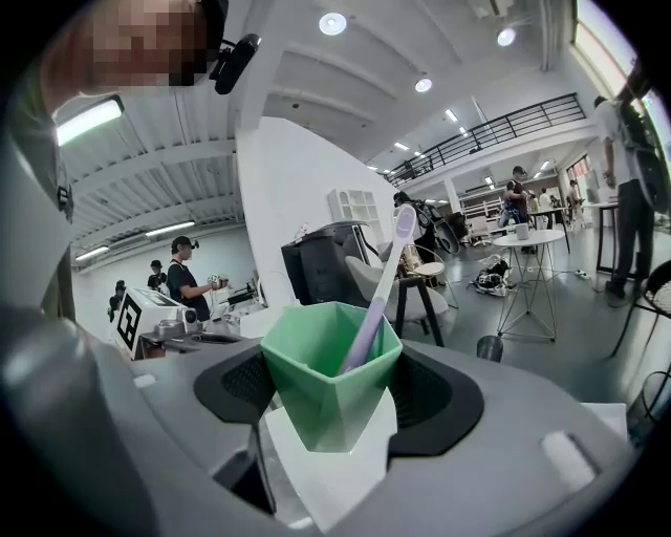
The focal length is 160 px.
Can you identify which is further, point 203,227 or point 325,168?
point 203,227

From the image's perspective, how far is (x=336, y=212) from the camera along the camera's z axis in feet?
8.626

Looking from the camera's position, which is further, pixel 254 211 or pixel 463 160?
pixel 463 160

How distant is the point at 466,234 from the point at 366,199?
139.75 inches

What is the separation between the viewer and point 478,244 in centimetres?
367.5

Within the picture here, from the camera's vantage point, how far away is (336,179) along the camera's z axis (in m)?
2.766

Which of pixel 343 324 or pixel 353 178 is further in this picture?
pixel 353 178

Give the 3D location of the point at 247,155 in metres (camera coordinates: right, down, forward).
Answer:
(-0.855, -1.045, 1.237)

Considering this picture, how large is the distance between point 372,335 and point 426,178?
241.60 inches

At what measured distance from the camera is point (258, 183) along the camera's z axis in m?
1.309

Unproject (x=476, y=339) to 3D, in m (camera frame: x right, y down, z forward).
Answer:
(1.008, 0.544, 0.859)

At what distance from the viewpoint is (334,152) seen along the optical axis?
2845 mm

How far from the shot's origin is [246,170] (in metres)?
1.247

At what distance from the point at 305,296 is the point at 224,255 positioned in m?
3.384

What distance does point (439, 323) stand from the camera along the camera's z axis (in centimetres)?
121.2

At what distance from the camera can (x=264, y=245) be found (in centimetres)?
134.3

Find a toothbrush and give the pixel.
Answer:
(380, 288)

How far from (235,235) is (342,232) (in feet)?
12.662
